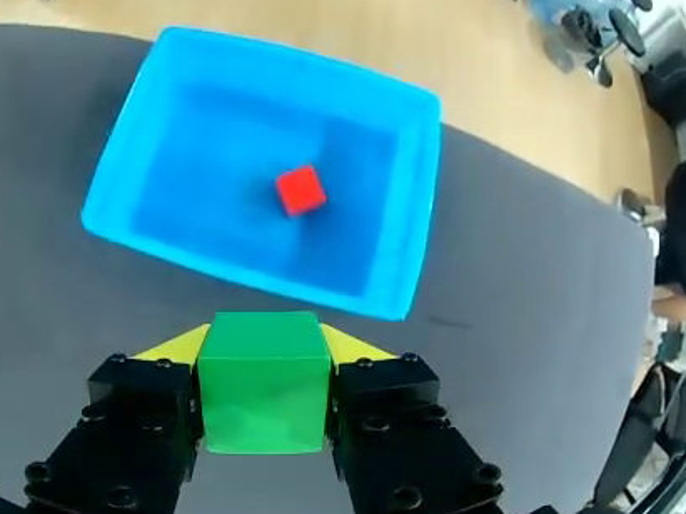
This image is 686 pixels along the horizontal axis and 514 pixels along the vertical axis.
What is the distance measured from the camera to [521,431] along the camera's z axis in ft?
1.079

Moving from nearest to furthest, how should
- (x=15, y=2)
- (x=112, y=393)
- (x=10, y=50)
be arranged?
(x=112, y=393)
(x=10, y=50)
(x=15, y=2)

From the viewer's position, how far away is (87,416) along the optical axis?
2.43 inches

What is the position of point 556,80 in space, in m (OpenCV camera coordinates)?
(1.081, -0.770, 1.325)

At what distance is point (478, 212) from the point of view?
32.7 cm

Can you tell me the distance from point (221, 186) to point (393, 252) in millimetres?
148

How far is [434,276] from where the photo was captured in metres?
0.312

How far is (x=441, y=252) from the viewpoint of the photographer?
1.035ft

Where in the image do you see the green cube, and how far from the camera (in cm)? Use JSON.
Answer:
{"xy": [259, 381], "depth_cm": 9.1}

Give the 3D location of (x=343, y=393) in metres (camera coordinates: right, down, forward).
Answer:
(0.001, 0.035, 0.086)

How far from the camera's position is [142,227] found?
0.256m

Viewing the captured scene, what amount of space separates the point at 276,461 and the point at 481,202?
11.95 inches

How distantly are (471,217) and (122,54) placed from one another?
0.389 meters

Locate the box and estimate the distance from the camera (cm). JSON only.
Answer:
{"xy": [157, 169], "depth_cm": 26.1}

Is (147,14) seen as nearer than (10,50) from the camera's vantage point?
No

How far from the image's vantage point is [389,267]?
0.869 ft

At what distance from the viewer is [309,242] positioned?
0.942 ft

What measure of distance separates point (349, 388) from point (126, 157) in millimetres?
226

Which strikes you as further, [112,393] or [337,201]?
[337,201]
